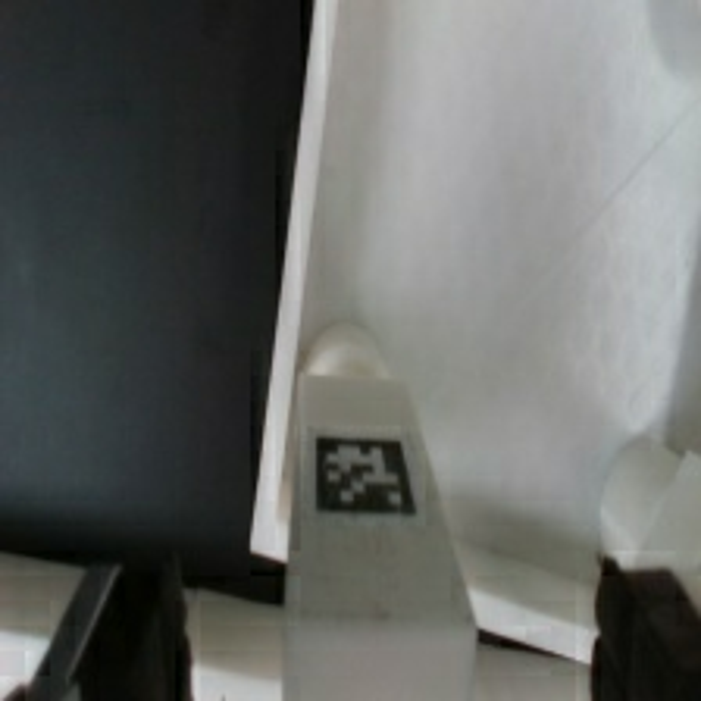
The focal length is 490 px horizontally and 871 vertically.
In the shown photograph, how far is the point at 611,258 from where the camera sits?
7.02 inches

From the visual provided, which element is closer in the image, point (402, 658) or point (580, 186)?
point (402, 658)

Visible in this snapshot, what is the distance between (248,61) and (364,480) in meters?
0.100

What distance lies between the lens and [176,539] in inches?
6.89

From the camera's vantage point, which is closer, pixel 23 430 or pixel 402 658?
pixel 402 658

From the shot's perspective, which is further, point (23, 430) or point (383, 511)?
point (23, 430)

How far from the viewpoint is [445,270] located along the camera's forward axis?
6.82 inches

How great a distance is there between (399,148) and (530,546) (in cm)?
9.5

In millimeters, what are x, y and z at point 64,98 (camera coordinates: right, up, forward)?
(-94, 45, 161)

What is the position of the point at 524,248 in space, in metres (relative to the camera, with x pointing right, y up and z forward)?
(0.060, 0.019, 0.175)

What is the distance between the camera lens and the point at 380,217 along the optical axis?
0.170 meters

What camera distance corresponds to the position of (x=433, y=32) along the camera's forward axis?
16.7 cm

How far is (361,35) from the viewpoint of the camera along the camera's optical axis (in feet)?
0.540

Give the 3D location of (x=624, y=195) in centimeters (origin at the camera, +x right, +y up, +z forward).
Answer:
(9.6, 3.0, 17.7)

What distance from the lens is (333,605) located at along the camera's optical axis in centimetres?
7.8

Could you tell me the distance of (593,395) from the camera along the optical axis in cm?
18.2

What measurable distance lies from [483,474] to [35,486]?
156mm

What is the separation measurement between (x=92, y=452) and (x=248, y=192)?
0.241 ft

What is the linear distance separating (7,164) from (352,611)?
0.494ft

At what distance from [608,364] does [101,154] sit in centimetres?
18.1

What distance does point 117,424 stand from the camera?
170 millimetres
